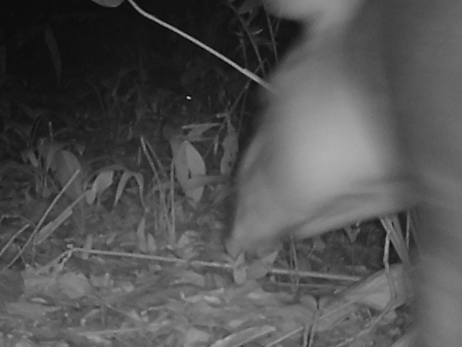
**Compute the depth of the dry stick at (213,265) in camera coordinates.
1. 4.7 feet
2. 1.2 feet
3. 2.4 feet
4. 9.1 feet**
4.

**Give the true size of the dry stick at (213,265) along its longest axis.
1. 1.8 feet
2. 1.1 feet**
1.

